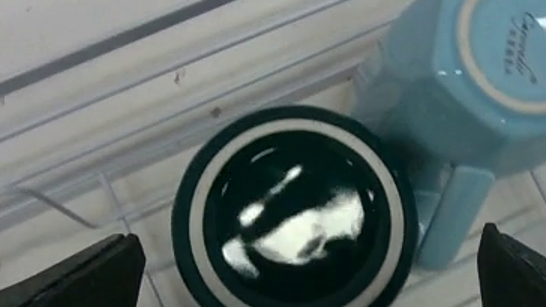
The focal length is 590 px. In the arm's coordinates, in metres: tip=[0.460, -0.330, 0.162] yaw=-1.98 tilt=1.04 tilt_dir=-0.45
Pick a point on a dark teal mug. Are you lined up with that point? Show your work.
Dark teal mug: at (294, 219)
Spot straight below the gripper: (300, 278)
Error right in the picture ≈ -0.002 m
Error up in the picture ≈ 0.019 m
Picture right, in the arm's axes = (cos(yaw), sin(yaw)) = (cos(-1.98), sin(-1.98)) = (-0.398, -0.917)
Picture up, in the arm's axes = (-sin(yaw), cos(yaw)) = (0.917, -0.398)
Move = error right × picture right + error up × picture up = -0.002 × (-0.398, -0.917) + 0.019 × (0.917, -0.398) = (0.018, -0.006) m
New position = tip + move = (0.460, -0.330) + (0.018, -0.006) = (0.478, -0.336) m
Distance to move = √(0.018² + (-0.006)²) = 0.019 m
Lined up (within 0.02 m)? 0.019 < 0.02, so yes
